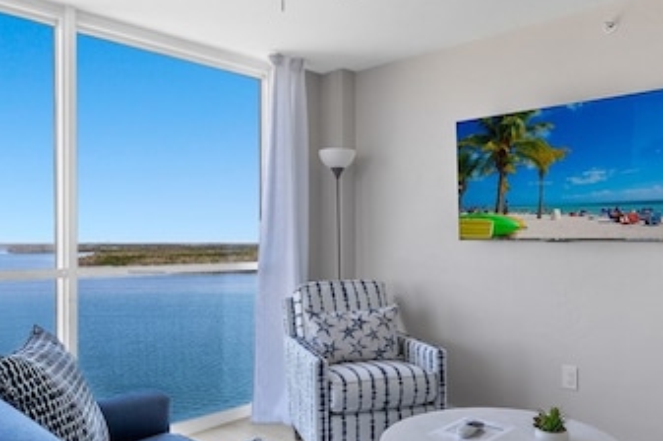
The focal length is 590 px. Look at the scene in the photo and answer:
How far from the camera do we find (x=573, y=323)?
3031mm

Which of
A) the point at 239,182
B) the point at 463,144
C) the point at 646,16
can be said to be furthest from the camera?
the point at 239,182

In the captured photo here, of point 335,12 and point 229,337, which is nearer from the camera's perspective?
point 335,12

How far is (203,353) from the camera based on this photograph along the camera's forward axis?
12.9ft

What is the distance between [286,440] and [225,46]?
244 centimetres

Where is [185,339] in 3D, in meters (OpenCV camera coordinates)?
(-0.93, 0.78, 3.86)

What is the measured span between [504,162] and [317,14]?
1294 mm

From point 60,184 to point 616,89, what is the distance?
9.55ft

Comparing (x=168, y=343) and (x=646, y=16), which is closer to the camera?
(x=646, y=16)

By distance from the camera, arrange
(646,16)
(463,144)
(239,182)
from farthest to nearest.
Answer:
(239,182)
(463,144)
(646,16)

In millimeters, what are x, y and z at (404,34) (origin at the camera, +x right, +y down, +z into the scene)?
(437, -1077, 3469)

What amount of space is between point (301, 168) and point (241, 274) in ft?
2.74

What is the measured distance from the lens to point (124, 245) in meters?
3.52

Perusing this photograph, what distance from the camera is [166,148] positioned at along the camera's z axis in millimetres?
3838

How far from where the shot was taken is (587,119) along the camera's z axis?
2924 millimetres

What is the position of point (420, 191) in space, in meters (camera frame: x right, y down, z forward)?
(0.59, -0.18, 3.82)

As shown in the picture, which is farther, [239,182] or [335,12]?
[239,182]

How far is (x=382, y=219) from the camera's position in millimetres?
4061

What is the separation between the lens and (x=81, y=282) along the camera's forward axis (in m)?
3.29

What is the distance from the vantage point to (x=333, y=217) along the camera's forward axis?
166 inches

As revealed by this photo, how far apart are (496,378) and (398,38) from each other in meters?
2.11

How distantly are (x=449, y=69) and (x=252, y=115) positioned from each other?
1394 mm

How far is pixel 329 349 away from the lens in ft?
10.5
